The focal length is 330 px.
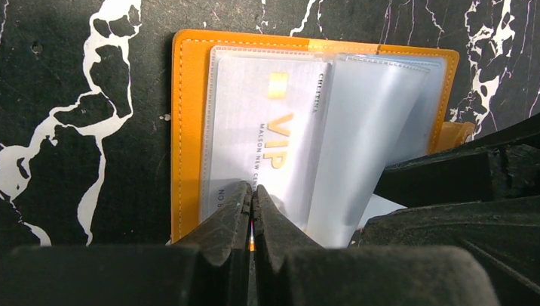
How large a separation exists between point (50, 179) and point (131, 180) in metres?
0.029

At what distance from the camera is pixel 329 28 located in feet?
0.496

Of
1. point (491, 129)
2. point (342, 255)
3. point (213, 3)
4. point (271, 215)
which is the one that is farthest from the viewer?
point (491, 129)

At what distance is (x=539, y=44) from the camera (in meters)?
0.227

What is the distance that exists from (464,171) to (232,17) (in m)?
0.128

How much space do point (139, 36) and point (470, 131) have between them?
0.202 meters

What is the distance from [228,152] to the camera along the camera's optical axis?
0.141 meters

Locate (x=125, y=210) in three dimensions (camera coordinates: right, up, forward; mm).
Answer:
(-60, -24, 133)

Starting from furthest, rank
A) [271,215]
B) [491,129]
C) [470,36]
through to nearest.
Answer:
[491,129] → [470,36] → [271,215]

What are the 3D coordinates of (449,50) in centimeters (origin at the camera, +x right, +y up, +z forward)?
(10.1, 5.8, 18.5)

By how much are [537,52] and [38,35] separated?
0.290 meters

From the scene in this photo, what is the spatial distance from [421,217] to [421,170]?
0.040 meters

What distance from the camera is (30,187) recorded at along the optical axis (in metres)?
0.115

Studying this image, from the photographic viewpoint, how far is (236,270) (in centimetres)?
7.5

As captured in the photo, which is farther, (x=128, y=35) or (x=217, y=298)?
(x=128, y=35)

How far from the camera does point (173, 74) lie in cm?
12.2

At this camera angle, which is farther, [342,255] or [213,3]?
[213,3]

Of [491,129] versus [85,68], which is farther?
[491,129]

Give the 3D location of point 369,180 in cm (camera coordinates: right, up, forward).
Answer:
(5.0, -1.4, 16.8)

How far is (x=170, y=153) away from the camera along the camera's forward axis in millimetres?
135

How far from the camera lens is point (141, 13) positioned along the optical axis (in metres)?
0.115

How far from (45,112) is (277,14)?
0.097 meters

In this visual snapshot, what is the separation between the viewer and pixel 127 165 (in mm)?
129
